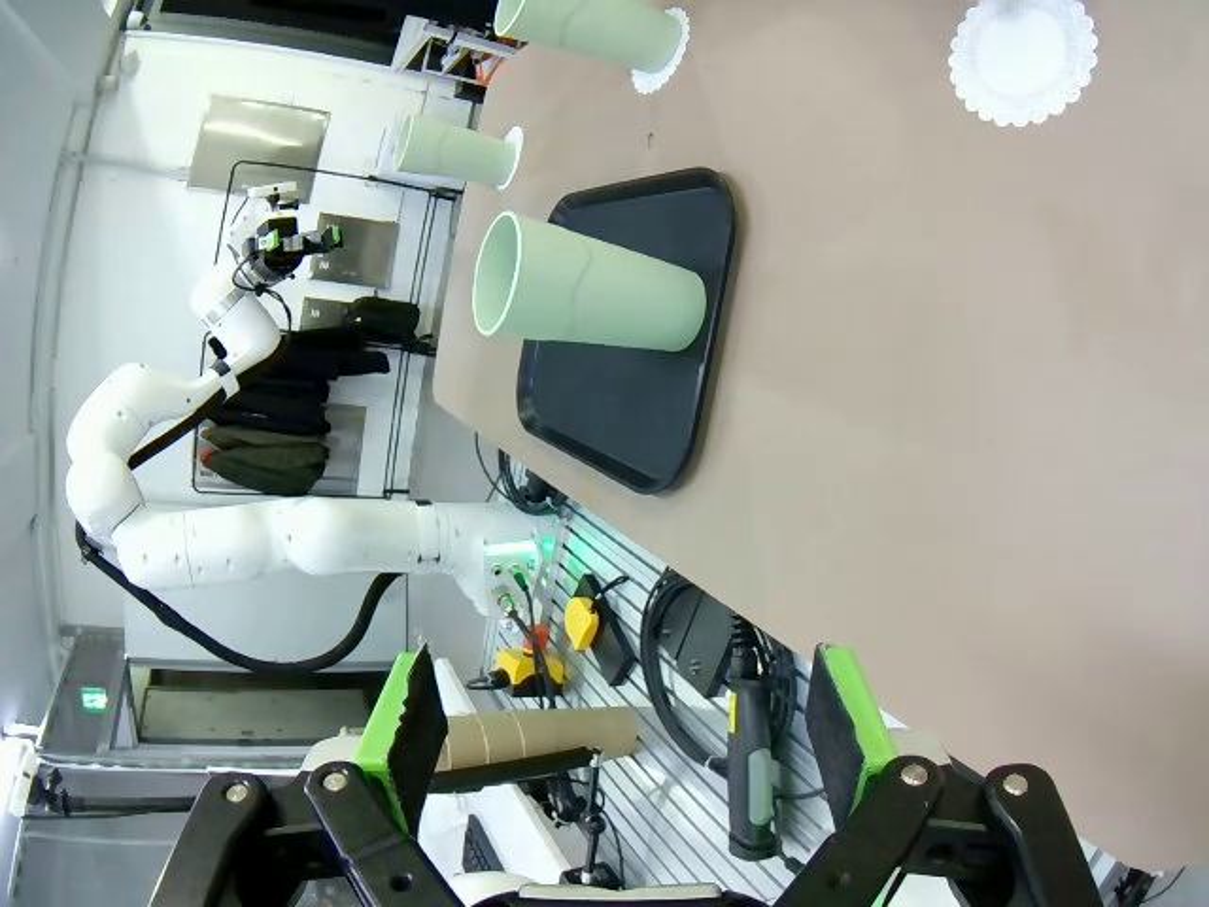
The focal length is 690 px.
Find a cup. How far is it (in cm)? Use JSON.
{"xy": [548, 282], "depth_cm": 43.1}
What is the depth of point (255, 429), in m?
3.670
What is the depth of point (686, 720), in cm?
73.7
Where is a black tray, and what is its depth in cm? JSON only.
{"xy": [614, 407], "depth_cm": 61.9}
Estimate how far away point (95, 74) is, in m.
2.561
